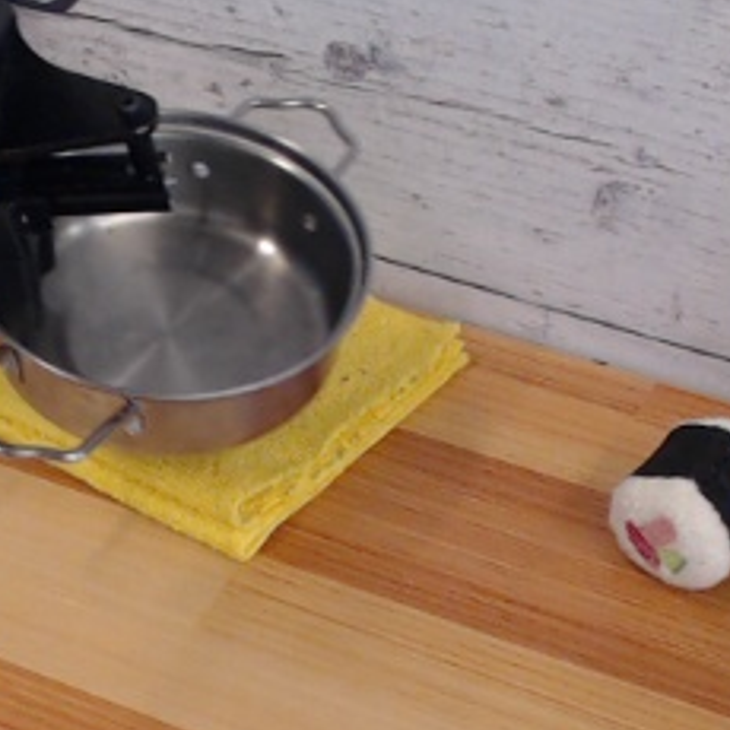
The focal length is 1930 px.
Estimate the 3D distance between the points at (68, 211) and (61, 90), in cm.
2.9
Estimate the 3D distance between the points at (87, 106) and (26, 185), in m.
0.024
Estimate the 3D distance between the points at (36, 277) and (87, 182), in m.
0.029
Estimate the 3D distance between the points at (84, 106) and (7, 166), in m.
0.024
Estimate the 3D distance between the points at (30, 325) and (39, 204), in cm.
3.7
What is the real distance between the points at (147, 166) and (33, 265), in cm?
3.8
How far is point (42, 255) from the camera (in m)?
0.461
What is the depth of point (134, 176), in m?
0.449
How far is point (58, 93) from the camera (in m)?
0.441
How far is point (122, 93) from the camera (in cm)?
43.9
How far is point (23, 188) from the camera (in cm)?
44.7
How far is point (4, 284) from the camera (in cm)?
46.9
